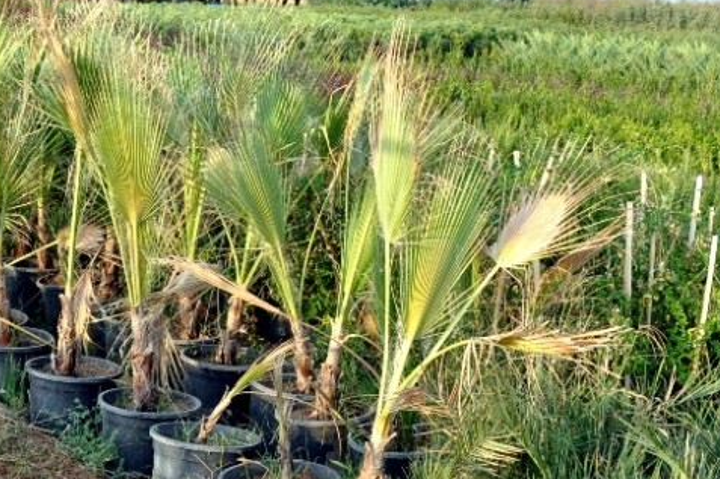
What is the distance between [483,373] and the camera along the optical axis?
3.42 metres

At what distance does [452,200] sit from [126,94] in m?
1.36

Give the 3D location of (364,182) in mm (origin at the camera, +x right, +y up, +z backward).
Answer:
(15, 194, -3598)

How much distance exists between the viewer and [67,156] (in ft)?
18.1

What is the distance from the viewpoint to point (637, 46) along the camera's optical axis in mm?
14908

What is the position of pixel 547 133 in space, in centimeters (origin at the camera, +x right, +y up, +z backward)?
(107, 61, -614)

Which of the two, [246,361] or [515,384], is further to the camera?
[246,361]

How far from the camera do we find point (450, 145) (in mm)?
3732

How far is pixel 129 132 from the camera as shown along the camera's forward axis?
11.9 ft

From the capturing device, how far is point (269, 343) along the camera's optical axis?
536 centimetres

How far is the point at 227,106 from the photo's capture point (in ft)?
13.7

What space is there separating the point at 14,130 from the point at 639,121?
180 inches

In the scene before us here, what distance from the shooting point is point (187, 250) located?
4.18 m

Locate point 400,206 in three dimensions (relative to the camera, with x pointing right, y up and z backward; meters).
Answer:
(0.11, 0.09, -2.95)

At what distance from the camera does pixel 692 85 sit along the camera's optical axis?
40.3 feet

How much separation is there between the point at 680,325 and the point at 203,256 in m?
1.91

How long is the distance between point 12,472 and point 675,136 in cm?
456

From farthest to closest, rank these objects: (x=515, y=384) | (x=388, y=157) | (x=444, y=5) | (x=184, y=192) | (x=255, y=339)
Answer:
(x=444, y=5), (x=255, y=339), (x=184, y=192), (x=515, y=384), (x=388, y=157)

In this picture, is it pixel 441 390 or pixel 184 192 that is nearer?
pixel 441 390

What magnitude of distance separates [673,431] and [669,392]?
0.66 feet

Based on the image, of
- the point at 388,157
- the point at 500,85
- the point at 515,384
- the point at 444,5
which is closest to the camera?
the point at 388,157

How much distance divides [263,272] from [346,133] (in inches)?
47.8

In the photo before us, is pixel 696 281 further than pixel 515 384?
Yes
